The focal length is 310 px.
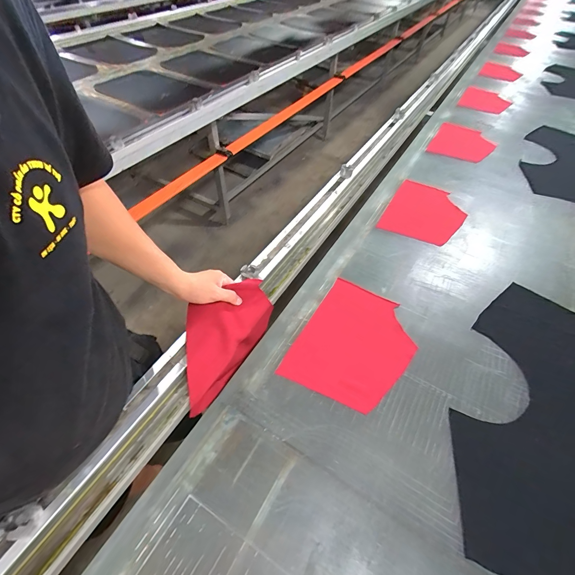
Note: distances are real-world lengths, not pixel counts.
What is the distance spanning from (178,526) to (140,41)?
2348 millimetres

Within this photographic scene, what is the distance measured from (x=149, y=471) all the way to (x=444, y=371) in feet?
3.339

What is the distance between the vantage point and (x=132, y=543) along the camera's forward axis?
416mm

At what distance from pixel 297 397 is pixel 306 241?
39.1cm

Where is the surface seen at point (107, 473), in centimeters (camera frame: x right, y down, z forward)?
(-26.8, 27.6, 45.6)

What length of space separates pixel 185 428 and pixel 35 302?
78.3cm

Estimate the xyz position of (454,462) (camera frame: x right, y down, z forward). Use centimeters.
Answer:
(27.0, 28.4, 49.7)

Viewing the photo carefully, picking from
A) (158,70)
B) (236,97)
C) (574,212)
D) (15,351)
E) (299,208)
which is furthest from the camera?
(299,208)

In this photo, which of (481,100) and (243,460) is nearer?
(243,460)

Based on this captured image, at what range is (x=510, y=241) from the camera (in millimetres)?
859

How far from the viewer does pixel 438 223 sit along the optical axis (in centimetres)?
101.1

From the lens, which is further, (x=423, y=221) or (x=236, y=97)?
(x=236, y=97)

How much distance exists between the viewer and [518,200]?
1.005 m

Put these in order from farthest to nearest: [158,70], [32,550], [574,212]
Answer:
[158,70]
[574,212]
[32,550]

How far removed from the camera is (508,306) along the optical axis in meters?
0.700

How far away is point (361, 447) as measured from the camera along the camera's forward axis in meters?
0.501

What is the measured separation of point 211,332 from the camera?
1.937ft

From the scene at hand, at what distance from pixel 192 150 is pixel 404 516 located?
2.626 m

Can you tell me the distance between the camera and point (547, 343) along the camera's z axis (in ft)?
2.176

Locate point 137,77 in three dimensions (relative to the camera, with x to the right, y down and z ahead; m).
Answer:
(-0.742, -1.042, 1.520)

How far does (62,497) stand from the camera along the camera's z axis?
1.372 ft

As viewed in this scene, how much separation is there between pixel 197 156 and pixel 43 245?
2.502m
